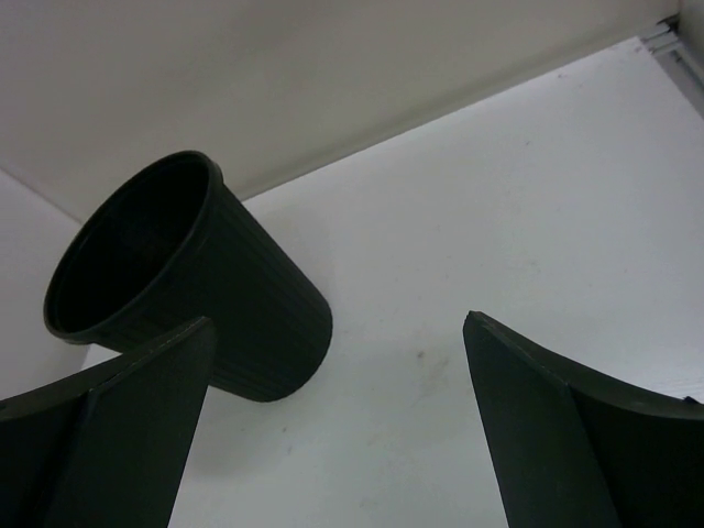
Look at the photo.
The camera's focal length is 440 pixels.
how far is it the bin at column 191, row 286 to point column 272, row 472
Spell it out.
Answer:
twenty-seven centimetres
How far from the camera would you say point column 91, row 95 is? Spell it out.
Answer:
seventy-five centimetres
Range to point column 218, row 202? Spell it out.
Answer:
forty-one centimetres
Report the depth value at the bin at column 191, row 286. Spell it out.
Answer:
forty centimetres
Is point column 136, row 56 in excess of 50 centimetres from the lens? True or false?
Answer:
true
Camera-to-point column 219, row 422 range? Spell it out.
Answer:
sixty-one centimetres
Pick the farther one: point column 629, row 308 or point column 272, row 472.
Answer:
point column 272, row 472
If I'm looking through this camera, how far away is point column 319, row 483? Spell it out.
Answer:
forty-nine centimetres
